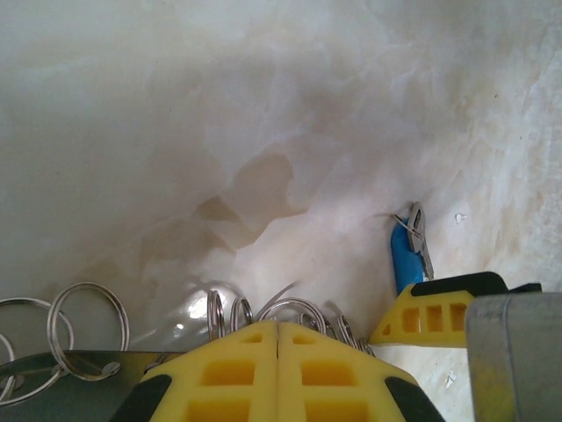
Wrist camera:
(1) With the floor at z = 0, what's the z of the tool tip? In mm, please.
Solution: The tips are 28 mm up.
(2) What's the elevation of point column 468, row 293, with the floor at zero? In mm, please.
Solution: It's 43 mm up.
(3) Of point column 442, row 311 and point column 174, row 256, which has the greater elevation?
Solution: It's point column 442, row 311.
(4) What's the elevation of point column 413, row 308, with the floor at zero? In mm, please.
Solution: It's 20 mm up.
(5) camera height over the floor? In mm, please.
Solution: The camera is at 96 mm.
